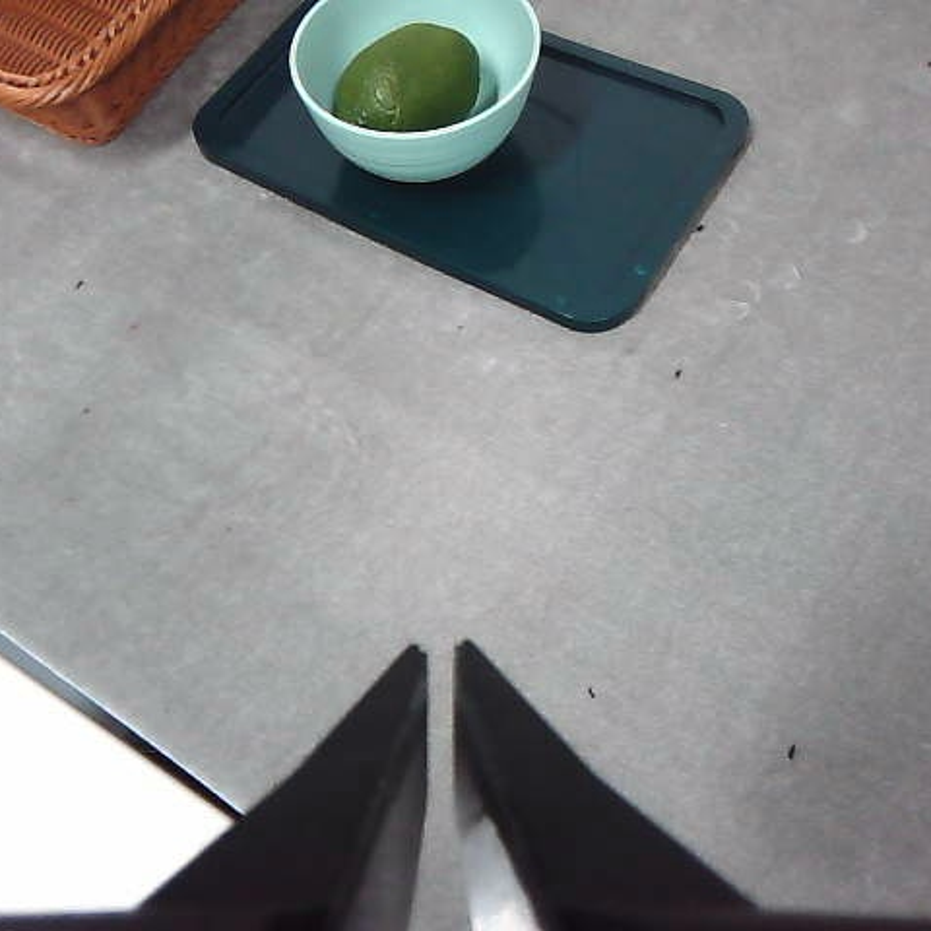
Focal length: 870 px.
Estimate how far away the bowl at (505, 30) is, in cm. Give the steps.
Actual size ≈ 11.0 cm
Edges: (297, 91), (528, 91)
Size in pixels = 528 − 297 = 231 px
Depth = focal length × actual size ÷ size in pixels = 870 × 11.0 ÷ 231 = 41.4 cm
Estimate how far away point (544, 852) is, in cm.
7.3
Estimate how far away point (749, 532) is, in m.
0.36
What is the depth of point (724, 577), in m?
0.35
